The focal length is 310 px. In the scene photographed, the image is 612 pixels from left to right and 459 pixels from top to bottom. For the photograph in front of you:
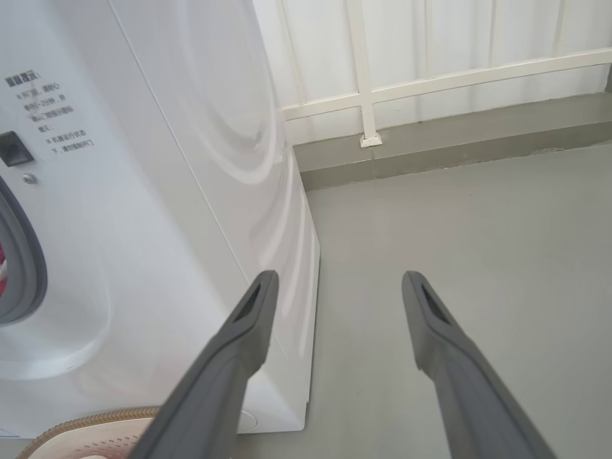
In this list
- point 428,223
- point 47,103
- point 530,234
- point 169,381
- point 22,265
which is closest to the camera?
point 47,103

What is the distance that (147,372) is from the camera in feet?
1.213

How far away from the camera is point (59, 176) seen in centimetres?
21.6

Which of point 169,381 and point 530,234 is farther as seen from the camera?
point 530,234

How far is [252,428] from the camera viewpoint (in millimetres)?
458

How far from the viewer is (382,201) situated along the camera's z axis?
0.893 m

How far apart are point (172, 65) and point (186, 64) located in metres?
0.025

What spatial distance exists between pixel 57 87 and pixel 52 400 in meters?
0.455

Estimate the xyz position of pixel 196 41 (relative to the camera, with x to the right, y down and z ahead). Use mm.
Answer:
(-103, -177, 299)

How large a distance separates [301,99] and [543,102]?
822mm

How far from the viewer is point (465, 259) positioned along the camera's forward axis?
0.647 m

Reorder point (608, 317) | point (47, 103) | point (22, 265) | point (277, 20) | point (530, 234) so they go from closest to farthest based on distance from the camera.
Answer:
point (47, 103)
point (22, 265)
point (608, 317)
point (530, 234)
point (277, 20)

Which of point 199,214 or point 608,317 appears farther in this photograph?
point 608,317

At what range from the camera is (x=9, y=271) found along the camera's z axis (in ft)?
1.009

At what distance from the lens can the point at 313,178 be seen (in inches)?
40.40

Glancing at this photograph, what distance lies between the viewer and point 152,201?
22.3cm

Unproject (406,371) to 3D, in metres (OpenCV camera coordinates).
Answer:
(0.163, 0.232, 0.496)

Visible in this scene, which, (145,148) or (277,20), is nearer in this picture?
(145,148)

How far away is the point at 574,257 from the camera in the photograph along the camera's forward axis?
0.570 metres

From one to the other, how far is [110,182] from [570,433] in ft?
1.891

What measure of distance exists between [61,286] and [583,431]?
634 millimetres

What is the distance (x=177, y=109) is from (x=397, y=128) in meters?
1.012

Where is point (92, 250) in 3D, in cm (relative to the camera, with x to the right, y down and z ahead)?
(-18.3, 1.9, 28.1)
